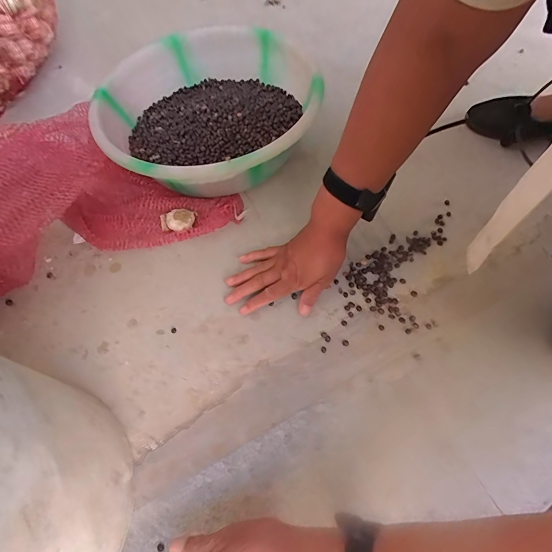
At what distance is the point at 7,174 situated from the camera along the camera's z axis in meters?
0.382

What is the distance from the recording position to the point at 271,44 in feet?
1.866

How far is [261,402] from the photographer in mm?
404

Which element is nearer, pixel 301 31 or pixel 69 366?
pixel 69 366

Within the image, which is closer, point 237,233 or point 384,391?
point 384,391

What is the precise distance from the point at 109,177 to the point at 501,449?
2.168 feet

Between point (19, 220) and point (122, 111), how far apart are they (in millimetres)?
270

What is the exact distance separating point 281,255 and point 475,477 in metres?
0.338

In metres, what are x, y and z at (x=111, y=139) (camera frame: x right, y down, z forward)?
(-0.266, -0.221, 0.539)

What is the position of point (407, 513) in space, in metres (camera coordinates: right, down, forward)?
(0.135, 0.244, 0.342)

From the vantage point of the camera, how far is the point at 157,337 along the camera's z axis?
0.451 metres

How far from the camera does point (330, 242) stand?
410 millimetres

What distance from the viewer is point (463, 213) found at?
49.7 cm

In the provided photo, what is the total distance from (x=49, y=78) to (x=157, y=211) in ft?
1.384

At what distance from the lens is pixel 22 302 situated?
1.568ft

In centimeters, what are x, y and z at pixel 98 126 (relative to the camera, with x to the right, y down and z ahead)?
(-26.3, -22.2, 49.5)

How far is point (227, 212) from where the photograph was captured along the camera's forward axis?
20.13 inches

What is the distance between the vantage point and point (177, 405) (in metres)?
0.410

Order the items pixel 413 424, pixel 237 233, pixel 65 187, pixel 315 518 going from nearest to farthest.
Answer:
pixel 315 518 < pixel 413 424 < pixel 65 187 < pixel 237 233

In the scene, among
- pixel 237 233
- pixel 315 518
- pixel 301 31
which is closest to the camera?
pixel 315 518

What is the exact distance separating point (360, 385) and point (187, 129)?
0.442m

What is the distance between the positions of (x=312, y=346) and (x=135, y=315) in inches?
9.84
